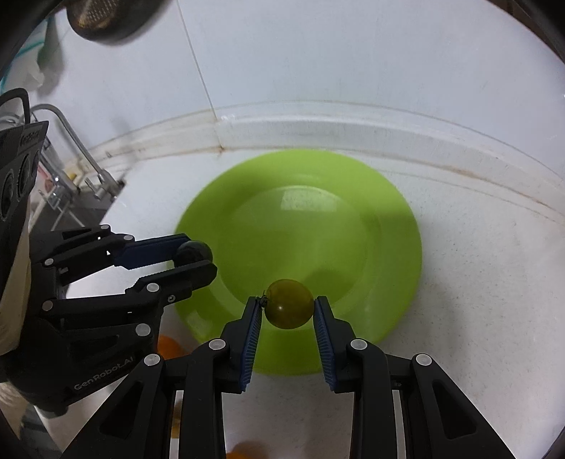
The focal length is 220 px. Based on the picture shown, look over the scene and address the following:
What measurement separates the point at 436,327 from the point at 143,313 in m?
0.196

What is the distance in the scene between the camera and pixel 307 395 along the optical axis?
0.120 meters

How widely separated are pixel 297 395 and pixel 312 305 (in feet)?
0.247

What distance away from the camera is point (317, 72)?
0.644 ft

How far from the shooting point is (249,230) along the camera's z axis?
203mm

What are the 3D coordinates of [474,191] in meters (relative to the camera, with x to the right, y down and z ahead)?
(0.242, -0.054, 0.198)

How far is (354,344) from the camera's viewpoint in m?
0.071

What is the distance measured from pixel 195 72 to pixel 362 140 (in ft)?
0.754

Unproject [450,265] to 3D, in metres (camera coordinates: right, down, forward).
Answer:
(0.151, 0.030, 0.155)

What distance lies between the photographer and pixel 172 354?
0.416ft

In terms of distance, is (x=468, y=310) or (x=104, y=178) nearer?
(x=468, y=310)

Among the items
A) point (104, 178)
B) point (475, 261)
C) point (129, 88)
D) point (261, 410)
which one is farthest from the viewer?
point (104, 178)

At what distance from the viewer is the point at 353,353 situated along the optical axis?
0.220ft

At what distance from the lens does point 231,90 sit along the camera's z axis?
0.237 metres

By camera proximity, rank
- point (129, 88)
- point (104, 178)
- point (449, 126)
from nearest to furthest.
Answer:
point (449, 126) → point (129, 88) → point (104, 178)

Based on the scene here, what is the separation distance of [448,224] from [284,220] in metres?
0.169

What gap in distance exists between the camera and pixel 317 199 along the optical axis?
211 millimetres

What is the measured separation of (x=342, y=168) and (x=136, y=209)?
0.905ft

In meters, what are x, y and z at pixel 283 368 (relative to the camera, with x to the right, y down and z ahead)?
(0.000, 0.087, 0.120)

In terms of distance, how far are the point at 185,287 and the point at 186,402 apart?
0.079 m

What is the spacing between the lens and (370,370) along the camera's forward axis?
57 mm

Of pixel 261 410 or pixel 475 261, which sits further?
pixel 475 261

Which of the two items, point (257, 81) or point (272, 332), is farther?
point (257, 81)
